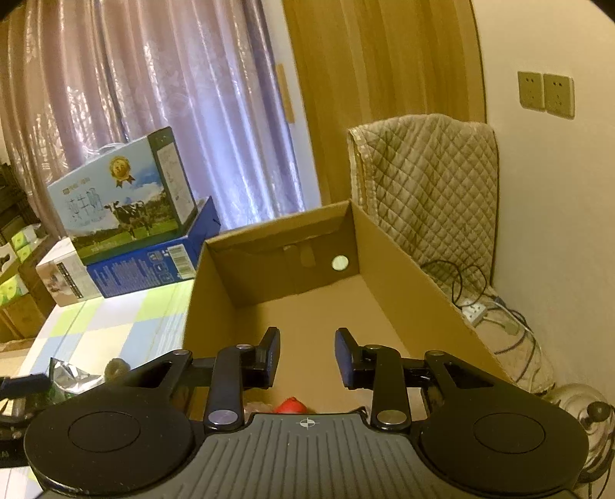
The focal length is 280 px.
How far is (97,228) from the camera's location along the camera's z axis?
0.459 m

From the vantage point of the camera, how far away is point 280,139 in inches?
52.20

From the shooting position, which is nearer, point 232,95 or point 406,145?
point 406,145

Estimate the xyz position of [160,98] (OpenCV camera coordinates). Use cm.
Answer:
(-74.0, -84.8, 114.4)

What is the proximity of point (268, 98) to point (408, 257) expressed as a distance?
49.88 inches

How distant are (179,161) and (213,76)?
961 millimetres

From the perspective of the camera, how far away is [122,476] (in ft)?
0.108

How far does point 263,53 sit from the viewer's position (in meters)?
1.077

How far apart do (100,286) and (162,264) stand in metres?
0.190

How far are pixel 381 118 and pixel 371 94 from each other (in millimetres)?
62

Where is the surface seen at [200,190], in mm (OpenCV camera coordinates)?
(-583, -409, 1463)

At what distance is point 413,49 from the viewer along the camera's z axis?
0.504 m

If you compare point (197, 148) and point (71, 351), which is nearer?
point (71, 351)

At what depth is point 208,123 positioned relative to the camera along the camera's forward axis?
1.269 m

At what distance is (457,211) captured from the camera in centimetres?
66.8

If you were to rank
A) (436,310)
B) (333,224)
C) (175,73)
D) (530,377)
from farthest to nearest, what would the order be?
(175,73) → (530,377) → (333,224) → (436,310)

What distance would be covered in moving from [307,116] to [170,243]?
397mm

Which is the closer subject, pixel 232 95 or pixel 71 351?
pixel 71 351

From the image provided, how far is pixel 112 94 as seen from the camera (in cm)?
104.4

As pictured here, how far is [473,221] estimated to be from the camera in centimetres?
68.2

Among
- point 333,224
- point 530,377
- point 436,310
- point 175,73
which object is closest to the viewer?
point 436,310

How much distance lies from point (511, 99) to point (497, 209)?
1.063 ft

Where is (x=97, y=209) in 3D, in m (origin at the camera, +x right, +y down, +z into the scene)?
(-0.400, -0.107, 0.438)
